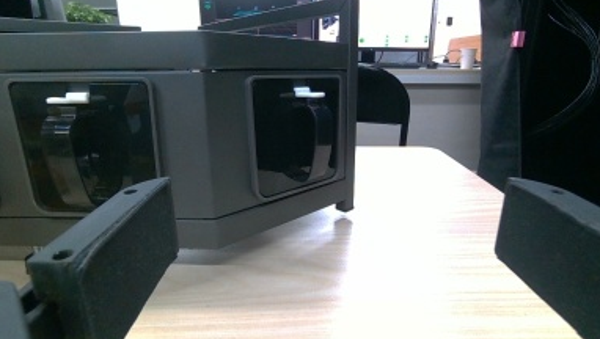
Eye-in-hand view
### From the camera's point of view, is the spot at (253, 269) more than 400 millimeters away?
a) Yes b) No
b) No

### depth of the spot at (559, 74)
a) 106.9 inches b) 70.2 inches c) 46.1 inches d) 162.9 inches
c) 46.1 inches

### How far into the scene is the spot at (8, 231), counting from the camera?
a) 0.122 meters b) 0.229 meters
b) 0.229 meters

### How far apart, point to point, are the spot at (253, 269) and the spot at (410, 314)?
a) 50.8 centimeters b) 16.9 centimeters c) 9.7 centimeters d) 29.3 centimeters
c) 9.7 centimeters

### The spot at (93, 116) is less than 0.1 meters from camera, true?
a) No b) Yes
a) No

